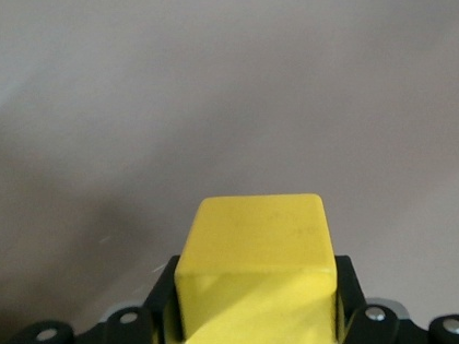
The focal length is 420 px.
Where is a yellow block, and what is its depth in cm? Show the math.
Position in the image: (256, 275)
Edges: (177, 288), (336, 288)
Span in pixels = 336 - 177 = 159 px
Physical span ≈ 4.7 cm
Distance = focal length · physical span / span in pixels = 420 · 4.7 / 159 = 12.4 cm
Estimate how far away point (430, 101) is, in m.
0.350
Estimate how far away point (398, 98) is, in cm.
34.6
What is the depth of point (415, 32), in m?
0.327
